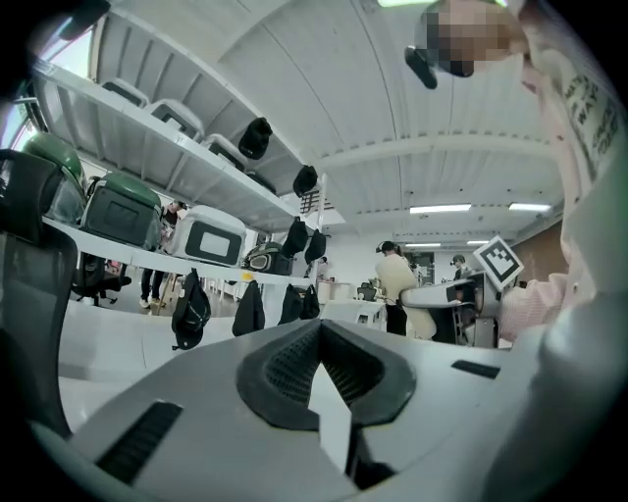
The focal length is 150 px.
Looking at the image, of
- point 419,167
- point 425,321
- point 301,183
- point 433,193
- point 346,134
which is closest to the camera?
point 425,321

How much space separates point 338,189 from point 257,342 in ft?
10.476

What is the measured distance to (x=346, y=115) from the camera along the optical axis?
140.3cm

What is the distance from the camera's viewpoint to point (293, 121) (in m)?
1.540

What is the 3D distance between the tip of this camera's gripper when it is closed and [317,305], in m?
1.019

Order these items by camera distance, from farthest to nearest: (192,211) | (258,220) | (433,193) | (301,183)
(433,193), (258,220), (301,183), (192,211)

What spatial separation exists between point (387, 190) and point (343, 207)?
106.5cm

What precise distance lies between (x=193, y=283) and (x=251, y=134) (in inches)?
26.85

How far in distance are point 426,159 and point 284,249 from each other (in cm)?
247.5

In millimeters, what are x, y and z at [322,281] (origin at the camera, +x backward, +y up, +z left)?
(-4889, -1099, -165)

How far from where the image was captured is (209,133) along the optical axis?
2.290ft

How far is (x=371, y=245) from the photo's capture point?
457.5 cm

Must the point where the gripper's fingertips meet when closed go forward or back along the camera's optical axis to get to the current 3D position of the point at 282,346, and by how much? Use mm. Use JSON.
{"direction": "back", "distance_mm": 42}

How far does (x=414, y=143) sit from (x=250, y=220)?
214.9 cm

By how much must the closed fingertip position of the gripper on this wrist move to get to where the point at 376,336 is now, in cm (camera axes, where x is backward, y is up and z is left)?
(2.9, -0.1, -2.8)

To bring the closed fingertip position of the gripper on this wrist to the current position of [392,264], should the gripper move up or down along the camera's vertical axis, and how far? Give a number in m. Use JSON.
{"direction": "up", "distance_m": 0.030}

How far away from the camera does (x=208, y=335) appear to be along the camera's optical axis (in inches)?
25.72

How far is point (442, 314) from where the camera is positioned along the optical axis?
0.535 ft

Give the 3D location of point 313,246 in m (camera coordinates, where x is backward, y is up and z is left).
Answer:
(-1.028, 0.018, 0.027)

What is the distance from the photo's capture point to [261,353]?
0.200ft

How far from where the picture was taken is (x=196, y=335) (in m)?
0.391

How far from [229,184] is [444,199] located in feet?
12.450

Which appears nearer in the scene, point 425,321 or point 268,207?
point 425,321

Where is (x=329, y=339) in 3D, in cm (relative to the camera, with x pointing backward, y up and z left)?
(-9.3, -6.3, -0.8)

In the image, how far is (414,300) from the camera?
17.4 centimetres

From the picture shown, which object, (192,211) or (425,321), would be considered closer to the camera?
(425,321)

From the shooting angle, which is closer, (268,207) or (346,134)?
(268,207)
